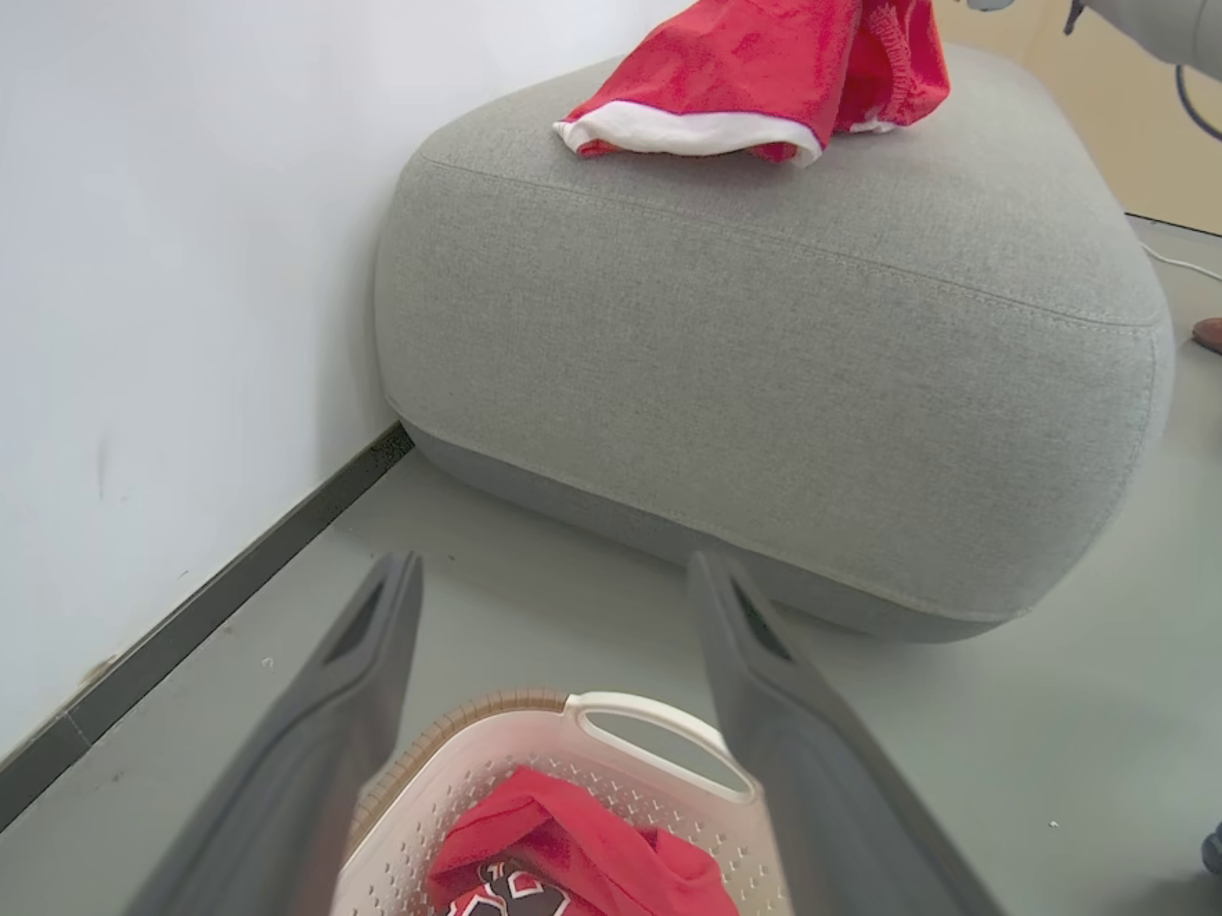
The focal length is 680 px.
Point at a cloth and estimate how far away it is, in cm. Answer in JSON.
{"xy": [757, 75], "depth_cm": 38.4}
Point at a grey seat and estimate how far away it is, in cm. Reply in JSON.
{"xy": [813, 368], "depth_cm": 41.4}
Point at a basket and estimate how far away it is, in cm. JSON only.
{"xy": [518, 728], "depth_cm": 35.8}
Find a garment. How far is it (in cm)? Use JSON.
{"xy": [573, 894], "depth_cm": 30.8}
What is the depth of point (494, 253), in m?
0.472
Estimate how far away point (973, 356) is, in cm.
37.9
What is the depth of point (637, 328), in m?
0.449
